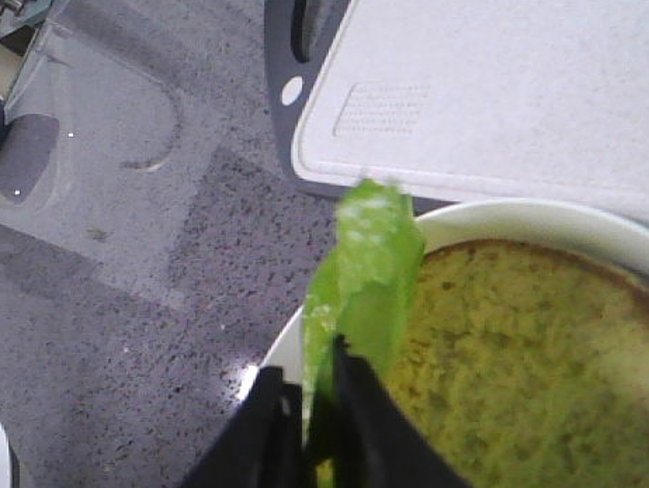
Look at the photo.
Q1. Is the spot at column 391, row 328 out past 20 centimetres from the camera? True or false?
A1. False

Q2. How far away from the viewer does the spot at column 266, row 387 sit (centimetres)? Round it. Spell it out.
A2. Ten centimetres

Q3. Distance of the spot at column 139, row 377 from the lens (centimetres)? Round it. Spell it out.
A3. Thirty-six centimetres

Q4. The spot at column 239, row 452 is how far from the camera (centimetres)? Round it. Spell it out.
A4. Nine centimetres

